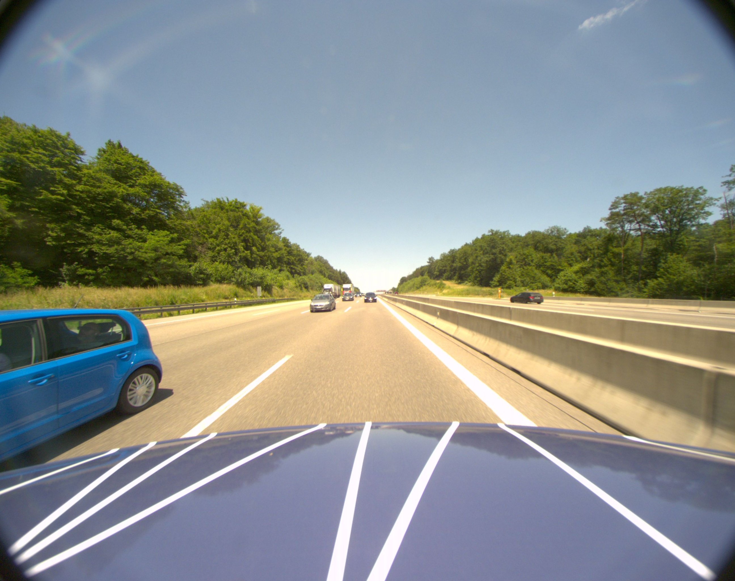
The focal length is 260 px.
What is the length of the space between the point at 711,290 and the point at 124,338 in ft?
217

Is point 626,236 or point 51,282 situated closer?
point 51,282

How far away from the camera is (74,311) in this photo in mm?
17899

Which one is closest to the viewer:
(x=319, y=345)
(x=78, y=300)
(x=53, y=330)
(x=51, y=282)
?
(x=53, y=330)

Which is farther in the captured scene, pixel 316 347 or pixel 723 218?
pixel 723 218

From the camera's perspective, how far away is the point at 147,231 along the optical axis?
1259 inches

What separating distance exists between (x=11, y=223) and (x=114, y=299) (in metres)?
13.0

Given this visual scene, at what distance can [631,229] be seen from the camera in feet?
168

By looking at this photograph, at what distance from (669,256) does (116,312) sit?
77.1m

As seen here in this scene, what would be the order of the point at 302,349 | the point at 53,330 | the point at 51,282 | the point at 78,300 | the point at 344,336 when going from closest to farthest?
the point at 53,330 < the point at 302,349 < the point at 344,336 < the point at 78,300 < the point at 51,282

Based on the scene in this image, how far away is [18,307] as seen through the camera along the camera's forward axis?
629 inches

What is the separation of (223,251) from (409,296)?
37.8 metres

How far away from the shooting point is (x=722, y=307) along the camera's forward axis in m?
17.8

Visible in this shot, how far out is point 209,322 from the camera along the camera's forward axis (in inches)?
668

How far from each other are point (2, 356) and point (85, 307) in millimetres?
24059

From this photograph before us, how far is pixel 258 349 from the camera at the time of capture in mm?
7837

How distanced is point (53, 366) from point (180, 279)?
3923 centimetres

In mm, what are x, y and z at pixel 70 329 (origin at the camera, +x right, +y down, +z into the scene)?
(-3346, 404, 2890)

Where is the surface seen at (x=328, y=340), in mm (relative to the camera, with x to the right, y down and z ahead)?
(-1432, 1637, 9097)

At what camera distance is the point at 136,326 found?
370 centimetres

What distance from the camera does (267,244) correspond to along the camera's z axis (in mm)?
77184

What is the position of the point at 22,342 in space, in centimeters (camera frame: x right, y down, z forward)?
(-333, 47, 248)

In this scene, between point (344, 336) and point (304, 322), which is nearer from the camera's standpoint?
point (344, 336)
